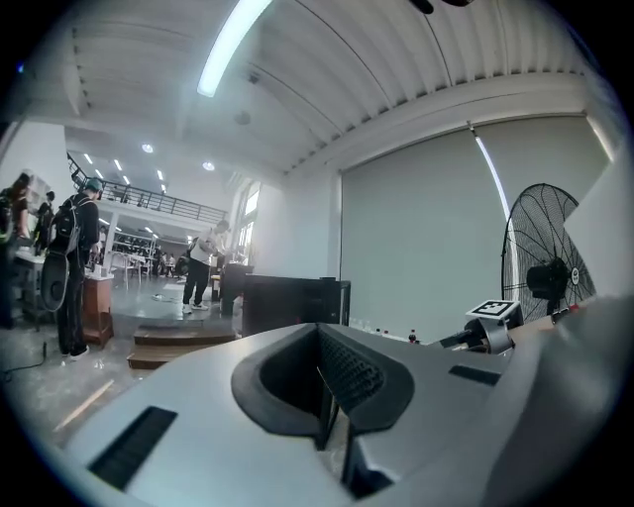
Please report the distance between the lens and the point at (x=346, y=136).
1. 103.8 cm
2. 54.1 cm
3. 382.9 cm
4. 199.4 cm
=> 4. 199.4 cm
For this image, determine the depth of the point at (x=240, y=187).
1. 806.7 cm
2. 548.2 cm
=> 2. 548.2 cm
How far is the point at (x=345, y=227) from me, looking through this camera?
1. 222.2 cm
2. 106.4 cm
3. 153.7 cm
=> 1. 222.2 cm
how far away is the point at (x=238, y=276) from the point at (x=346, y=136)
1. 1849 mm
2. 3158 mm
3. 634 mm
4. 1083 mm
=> 2. 3158 mm
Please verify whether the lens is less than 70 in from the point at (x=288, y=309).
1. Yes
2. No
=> 1. Yes
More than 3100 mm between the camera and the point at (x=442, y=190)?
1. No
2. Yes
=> 1. No
